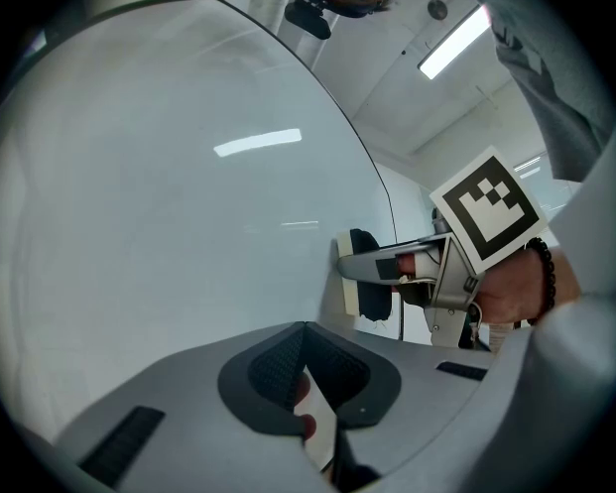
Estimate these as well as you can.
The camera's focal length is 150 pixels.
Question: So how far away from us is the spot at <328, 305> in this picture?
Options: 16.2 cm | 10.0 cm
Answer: 16.2 cm

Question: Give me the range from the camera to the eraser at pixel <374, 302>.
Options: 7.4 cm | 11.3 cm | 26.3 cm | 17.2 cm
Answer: 17.2 cm

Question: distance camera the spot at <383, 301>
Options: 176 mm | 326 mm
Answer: 176 mm

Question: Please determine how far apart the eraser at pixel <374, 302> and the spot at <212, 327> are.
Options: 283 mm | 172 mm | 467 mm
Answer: 172 mm

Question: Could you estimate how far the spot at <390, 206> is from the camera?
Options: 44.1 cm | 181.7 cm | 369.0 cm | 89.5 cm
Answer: 89.5 cm

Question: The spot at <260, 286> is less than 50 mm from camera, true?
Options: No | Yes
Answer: No

